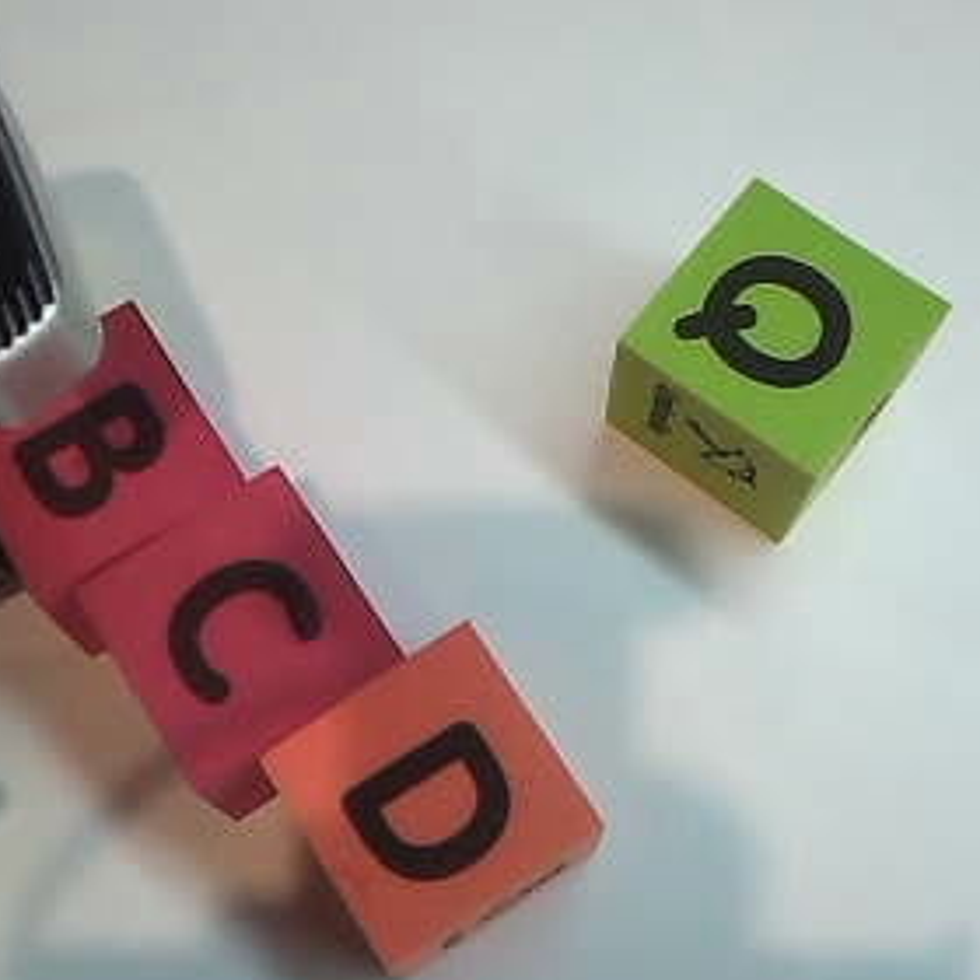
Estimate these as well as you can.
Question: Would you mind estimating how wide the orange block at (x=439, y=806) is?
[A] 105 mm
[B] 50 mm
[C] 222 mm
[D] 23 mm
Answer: [B]

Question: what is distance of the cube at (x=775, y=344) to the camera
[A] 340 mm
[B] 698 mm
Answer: [A]

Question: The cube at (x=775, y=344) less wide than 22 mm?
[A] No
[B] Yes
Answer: [A]

